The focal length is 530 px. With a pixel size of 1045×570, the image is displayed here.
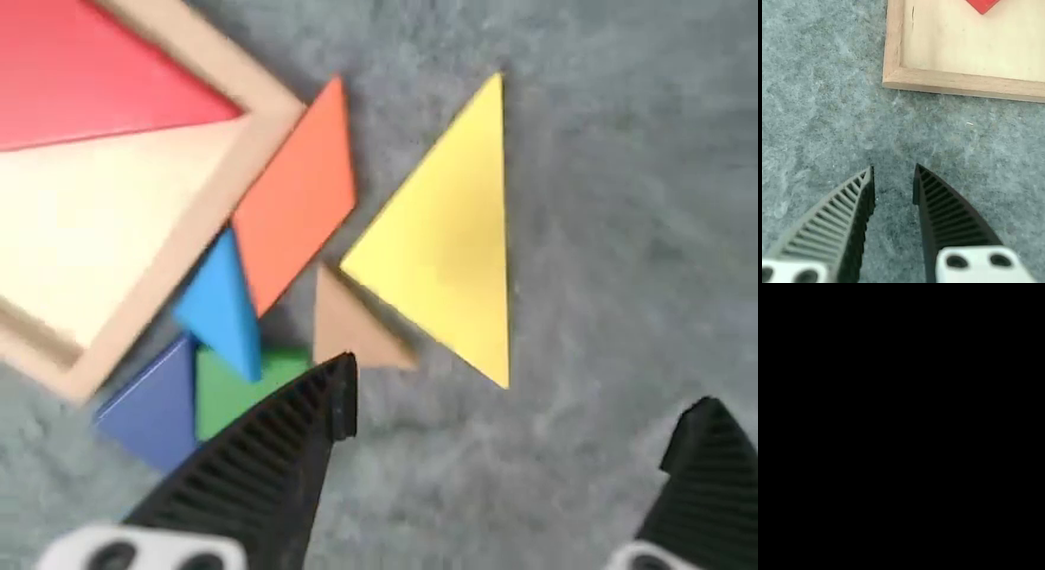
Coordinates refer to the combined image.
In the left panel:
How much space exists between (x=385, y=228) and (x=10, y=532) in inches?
7.62

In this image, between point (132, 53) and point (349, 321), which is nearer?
point (132, 53)

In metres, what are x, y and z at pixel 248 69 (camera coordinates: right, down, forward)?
(-0.036, -0.055, 0.137)

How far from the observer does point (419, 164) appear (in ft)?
0.50

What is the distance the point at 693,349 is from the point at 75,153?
0.660 feet

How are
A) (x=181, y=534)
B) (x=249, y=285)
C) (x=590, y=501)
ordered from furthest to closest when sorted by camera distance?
(x=590, y=501)
(x=249, y=285)
(x=181, y=534)

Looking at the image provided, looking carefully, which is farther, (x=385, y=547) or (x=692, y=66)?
(x=385, y=547)

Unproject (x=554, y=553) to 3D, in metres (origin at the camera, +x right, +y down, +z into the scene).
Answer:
(0.065, 0.106, 0.214)

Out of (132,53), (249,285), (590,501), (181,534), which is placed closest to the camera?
(181,534)

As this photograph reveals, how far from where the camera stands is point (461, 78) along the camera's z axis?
0.14 m

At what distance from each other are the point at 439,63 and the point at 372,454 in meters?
0.13

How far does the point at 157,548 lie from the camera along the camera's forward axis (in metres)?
0.07

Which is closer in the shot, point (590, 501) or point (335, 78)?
point (335, 78)

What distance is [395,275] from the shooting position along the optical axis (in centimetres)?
16.3

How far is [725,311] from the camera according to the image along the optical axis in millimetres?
173

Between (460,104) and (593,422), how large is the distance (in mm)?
119

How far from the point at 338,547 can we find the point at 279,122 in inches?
6.37

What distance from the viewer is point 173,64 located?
0.449ft

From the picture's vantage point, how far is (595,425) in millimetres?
190

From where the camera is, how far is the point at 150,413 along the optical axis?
17.9cm

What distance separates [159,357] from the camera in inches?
6.91

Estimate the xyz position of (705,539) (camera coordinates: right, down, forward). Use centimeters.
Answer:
(4.5, 3.7, 7.7)

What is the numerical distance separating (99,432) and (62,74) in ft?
0.40
